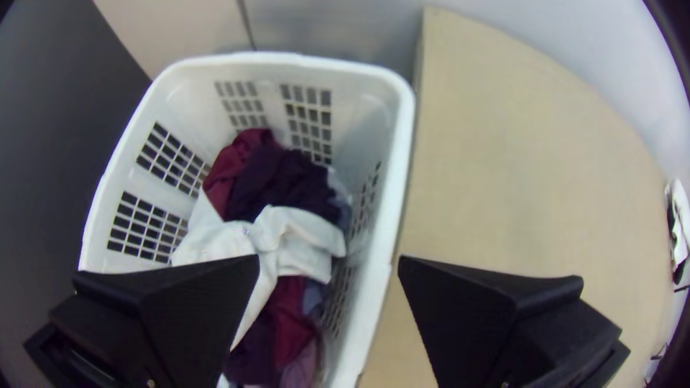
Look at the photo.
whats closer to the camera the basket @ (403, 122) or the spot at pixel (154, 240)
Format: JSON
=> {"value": "basket @ (403, 122)"}
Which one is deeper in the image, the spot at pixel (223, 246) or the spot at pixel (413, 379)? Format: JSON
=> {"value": "spot at pixel (223, 246)"}
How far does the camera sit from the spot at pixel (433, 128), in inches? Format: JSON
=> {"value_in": 9.7}
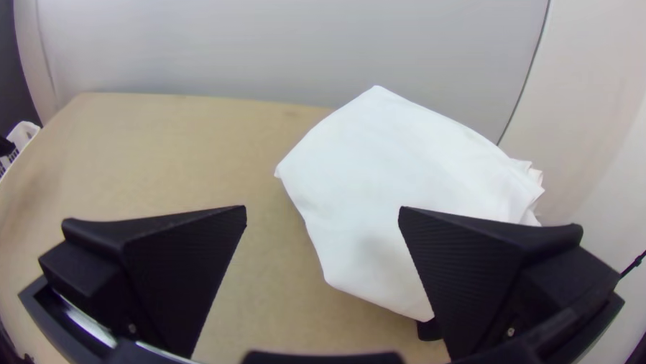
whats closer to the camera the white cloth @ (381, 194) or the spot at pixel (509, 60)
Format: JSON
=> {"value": "white cloth @ (381, 194)"}
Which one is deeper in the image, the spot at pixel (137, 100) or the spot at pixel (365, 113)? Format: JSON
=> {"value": "spot at pixel (137, 100)"}
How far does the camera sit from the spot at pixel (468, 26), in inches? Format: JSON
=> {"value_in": 15.7}
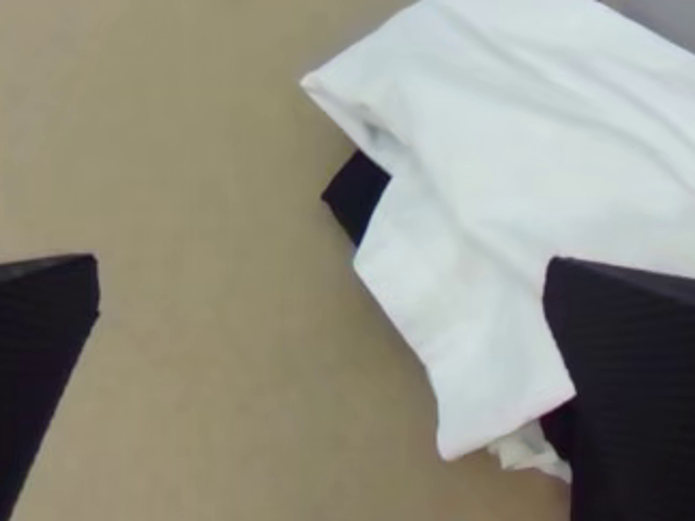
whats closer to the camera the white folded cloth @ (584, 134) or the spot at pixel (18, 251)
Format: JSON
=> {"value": "white folded cloth @ (584, 134)"}
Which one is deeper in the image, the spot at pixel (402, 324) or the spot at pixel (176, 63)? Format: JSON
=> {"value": "spot at pixel (176, 63)"}
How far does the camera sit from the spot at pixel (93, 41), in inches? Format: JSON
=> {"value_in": 18.1}
